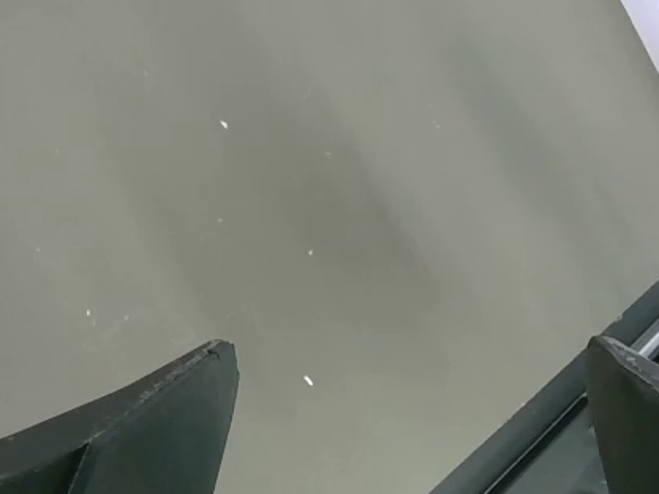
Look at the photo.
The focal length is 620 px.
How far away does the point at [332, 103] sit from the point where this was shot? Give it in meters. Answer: 0.489
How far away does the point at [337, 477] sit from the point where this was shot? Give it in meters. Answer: 0.414
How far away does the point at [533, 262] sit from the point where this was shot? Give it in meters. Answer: 0.536
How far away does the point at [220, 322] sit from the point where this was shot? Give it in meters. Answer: 0.409
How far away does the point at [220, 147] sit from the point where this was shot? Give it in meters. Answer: 0.441
